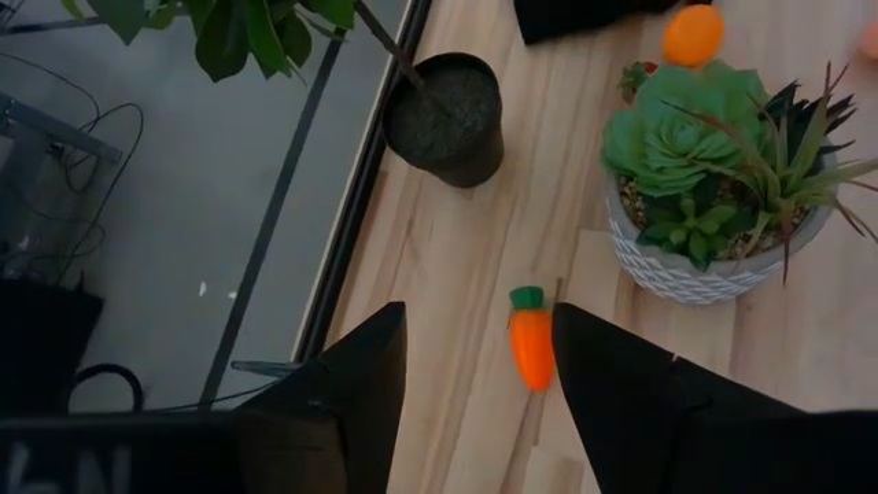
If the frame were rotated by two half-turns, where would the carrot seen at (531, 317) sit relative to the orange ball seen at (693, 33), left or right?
left
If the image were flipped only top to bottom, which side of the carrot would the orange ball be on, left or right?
right
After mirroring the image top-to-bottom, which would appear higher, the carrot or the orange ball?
the carrot
